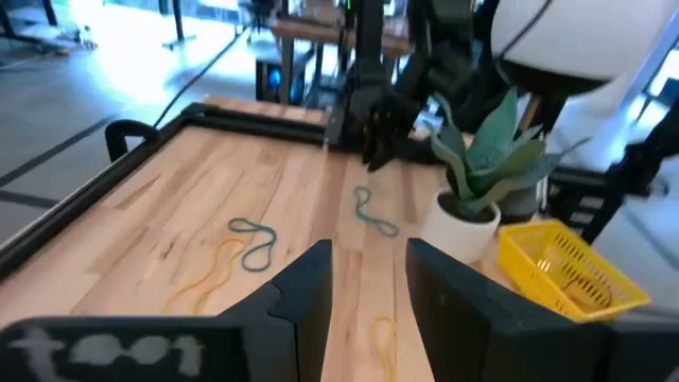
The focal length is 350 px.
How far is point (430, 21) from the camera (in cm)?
44.6
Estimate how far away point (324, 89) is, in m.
2.949
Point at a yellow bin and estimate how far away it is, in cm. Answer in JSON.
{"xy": [562, 274], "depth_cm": 50.1}
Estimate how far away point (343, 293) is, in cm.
43.2
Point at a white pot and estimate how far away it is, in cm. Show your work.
Position in the image: (458, 237)
Edge pixels: (428, 214), (492, 238)
Span in the image = sqrt((492 - 428)**2 + (238 - 214)**2) = 68 px
Actual span ~ 9.4 cm
Depth = focal length * actual span / span in the image = 350 * 9.4 / 68 = 48.4 cm
